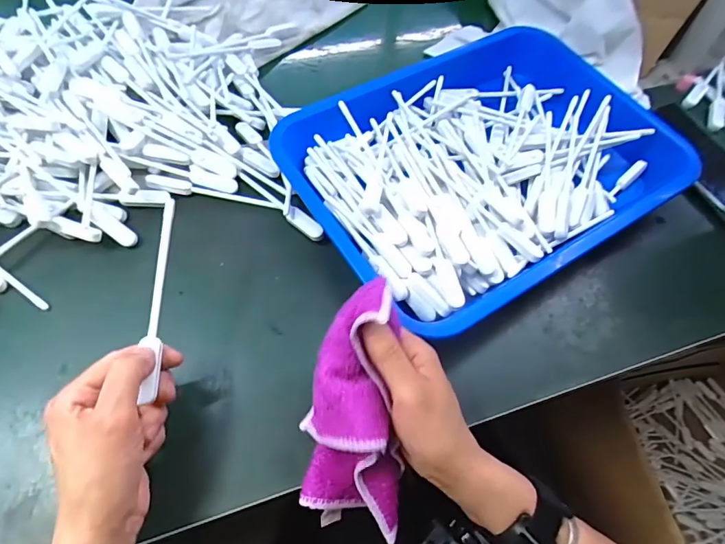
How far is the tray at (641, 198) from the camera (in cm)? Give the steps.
Edges: (338, 253), (608, 78)
Real span ≈ 32.5 cm
Span in the image = √((608 − 338)² + (253 − 78)²) = 322 px
Focal length ≈ 470 px
Depth = focal length × real span ÷ span in the image = 470 × 32.5 ÷ 322 = 47.4 cm
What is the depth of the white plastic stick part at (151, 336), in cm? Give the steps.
Edges: (164, 201), (149, 403)
Real span ≈ 14.2 cm
Span in the image = √((164 − 149)² + (403 − 201)²) = 203 px
Depth = focal length × real span ÷ span in the image = 470 × 14.2 ÷ 203 = 32.9 cm
